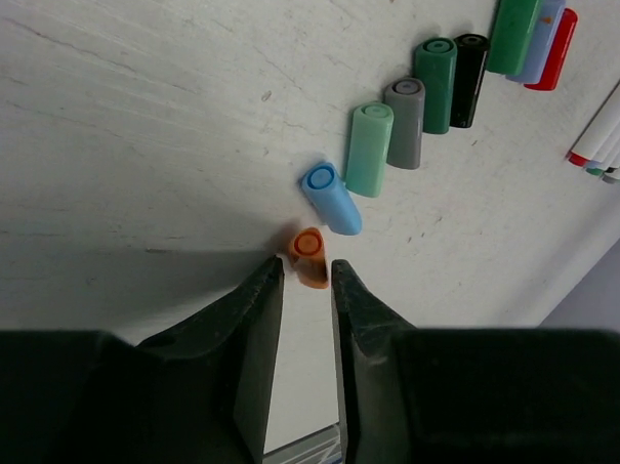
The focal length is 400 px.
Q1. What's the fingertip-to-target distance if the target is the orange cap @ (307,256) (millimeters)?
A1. 9 mm

